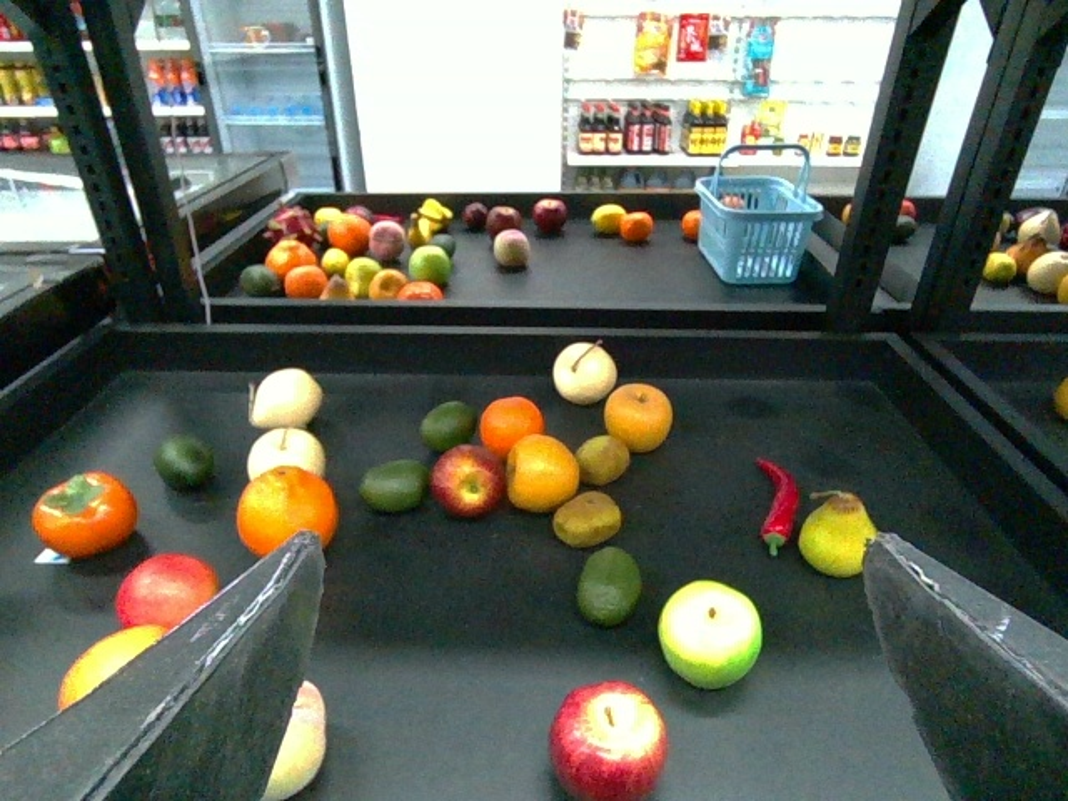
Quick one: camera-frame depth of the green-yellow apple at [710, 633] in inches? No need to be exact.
21
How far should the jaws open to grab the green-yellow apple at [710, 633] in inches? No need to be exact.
3
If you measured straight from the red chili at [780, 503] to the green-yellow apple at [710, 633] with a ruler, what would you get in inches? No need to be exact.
10
